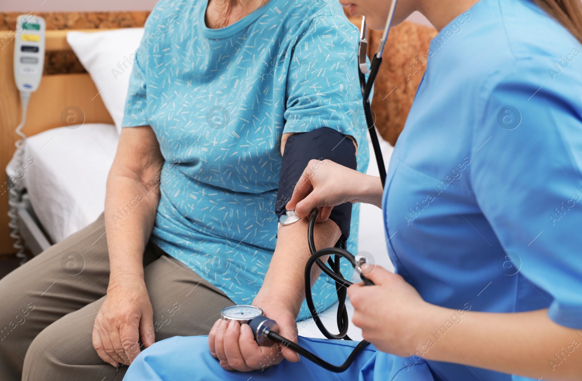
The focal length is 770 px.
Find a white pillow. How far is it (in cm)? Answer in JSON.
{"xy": [109, 64], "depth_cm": 183.1}
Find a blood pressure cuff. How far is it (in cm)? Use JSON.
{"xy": [318, 151], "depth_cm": 111.5}
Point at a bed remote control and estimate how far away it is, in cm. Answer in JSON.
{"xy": [29, 52], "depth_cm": 177.1}
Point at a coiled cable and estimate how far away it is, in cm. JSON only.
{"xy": [17, 186], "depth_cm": 181.0}
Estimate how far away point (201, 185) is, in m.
1.26
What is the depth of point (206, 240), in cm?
125.4
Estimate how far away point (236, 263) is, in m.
1.22
